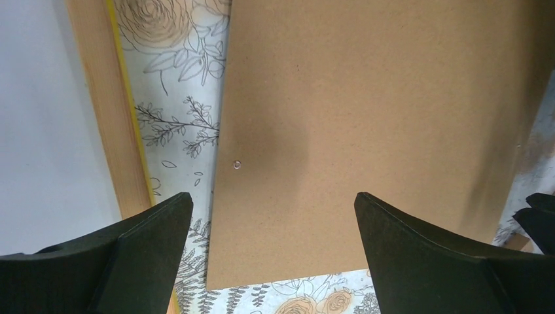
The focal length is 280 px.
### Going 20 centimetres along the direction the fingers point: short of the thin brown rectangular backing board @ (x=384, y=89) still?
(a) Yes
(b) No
b

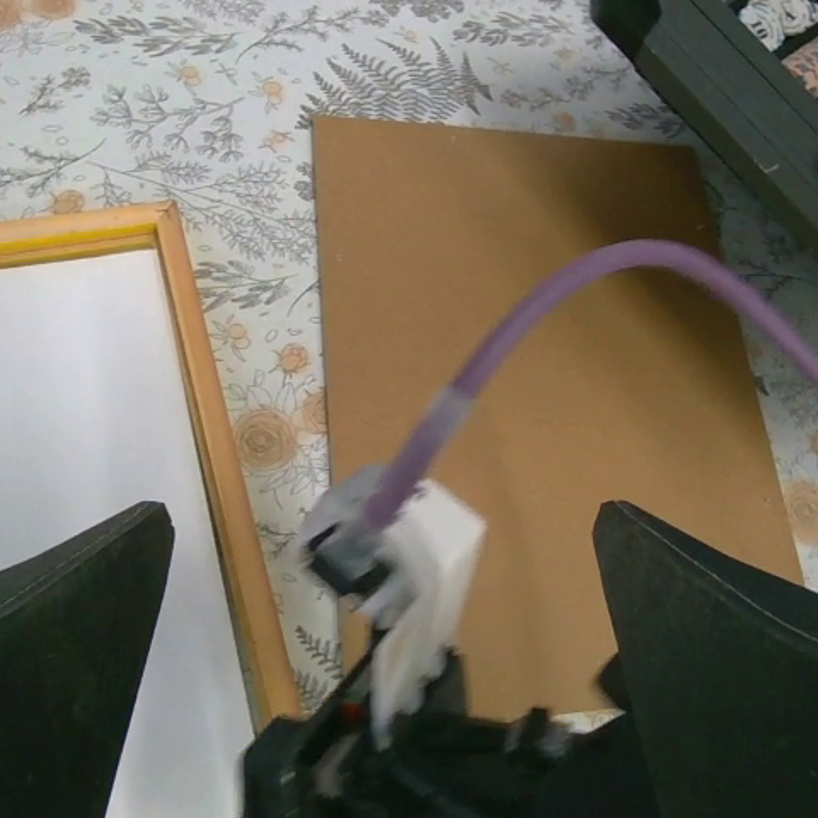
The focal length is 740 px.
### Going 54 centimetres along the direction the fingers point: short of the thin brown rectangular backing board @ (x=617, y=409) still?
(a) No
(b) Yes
a

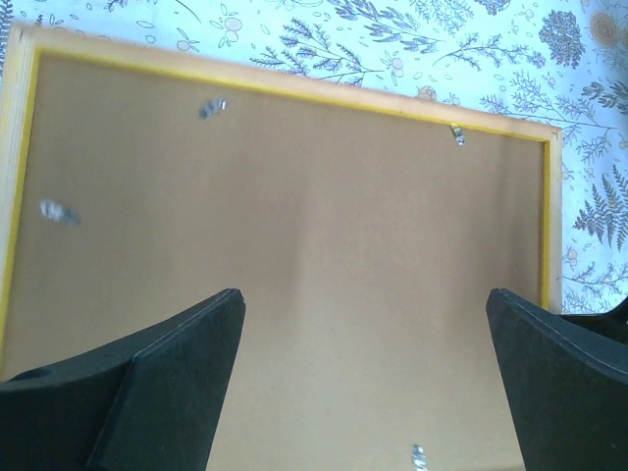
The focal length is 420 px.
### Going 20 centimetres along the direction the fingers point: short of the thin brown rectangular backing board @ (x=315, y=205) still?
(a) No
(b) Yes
a

